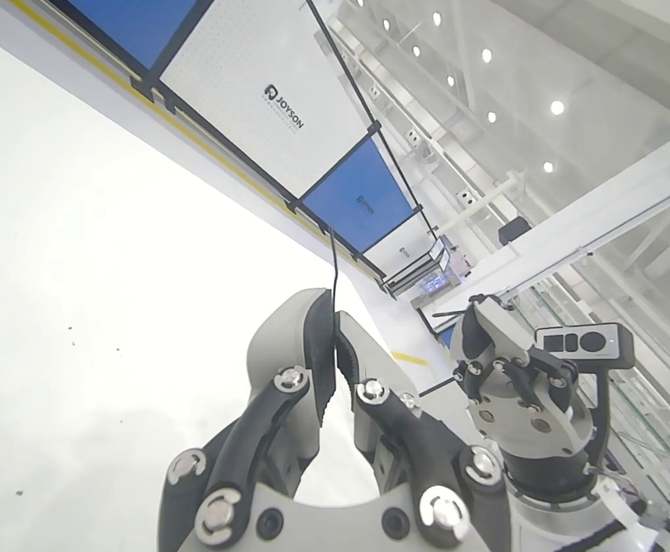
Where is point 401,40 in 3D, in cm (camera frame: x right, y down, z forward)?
(104.9, -370.3, 518.9)

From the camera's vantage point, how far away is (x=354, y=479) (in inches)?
12.31

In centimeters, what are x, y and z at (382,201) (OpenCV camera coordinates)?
(47.7, -72.9, 307.8)

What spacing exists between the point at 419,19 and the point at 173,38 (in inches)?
176.48

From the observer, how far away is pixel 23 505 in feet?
0.374

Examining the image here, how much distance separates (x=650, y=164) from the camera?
9.038 feet

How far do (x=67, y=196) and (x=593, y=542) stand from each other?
1.509 ft

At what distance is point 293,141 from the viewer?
238.5 centimetres

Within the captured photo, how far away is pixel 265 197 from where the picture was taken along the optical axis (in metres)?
2.552

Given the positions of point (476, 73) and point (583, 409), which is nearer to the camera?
point (583, 409)

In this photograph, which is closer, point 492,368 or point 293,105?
point 492,368

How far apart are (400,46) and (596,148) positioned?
343.5cm

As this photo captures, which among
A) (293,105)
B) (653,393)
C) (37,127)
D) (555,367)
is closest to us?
(555,367)

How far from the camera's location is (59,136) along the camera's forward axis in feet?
0.905

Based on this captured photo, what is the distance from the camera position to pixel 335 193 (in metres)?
2.850

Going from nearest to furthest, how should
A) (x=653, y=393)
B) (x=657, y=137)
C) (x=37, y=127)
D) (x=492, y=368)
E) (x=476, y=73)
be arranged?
(x=492, y=368), (x=37, y=127), (x=657, y=137), (x=653, y=393), (x=476, y=73)

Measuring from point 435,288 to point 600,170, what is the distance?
2.205m

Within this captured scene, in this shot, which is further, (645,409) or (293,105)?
(645,409)

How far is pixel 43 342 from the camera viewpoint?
164 mm

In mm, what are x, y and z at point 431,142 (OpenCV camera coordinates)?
(1469, -2006, 4847)

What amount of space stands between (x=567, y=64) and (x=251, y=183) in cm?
355.7

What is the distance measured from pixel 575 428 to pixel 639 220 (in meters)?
3.718

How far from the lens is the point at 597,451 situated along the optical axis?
0.203m
